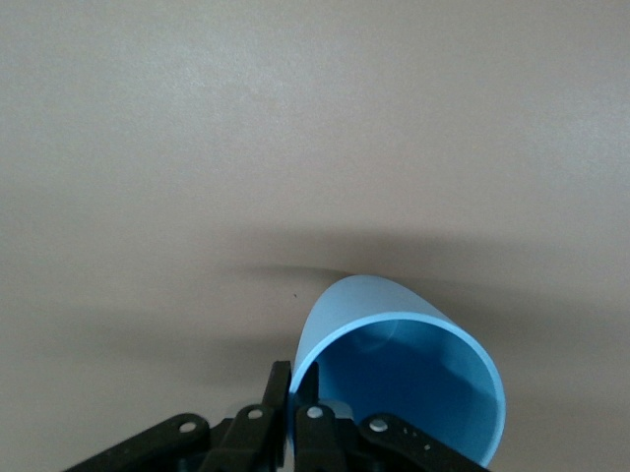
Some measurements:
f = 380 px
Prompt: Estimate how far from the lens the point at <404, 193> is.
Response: Looks like 9.3 inches.

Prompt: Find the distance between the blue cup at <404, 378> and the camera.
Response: Maybe 8.3 inches.

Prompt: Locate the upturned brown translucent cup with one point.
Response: I can't spot any upturned brown translucent cup.

